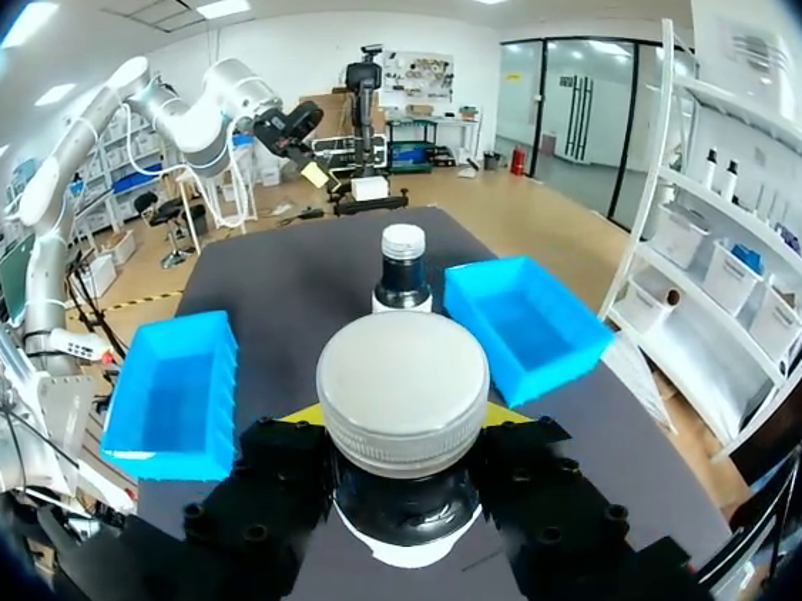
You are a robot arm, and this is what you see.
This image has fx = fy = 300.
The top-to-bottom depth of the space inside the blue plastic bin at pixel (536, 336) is 2.7 inches.
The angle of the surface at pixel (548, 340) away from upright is 87 deg.
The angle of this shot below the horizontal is 39 deg.
